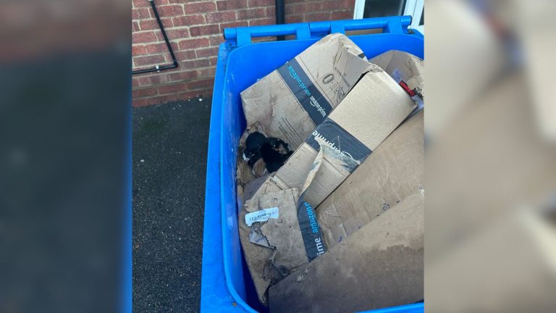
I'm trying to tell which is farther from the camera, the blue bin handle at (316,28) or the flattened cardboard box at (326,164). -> the blue bin handle
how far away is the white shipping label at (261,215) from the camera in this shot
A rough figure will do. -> 984 millimeters
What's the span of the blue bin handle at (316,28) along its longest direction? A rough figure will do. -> 566 millimeters
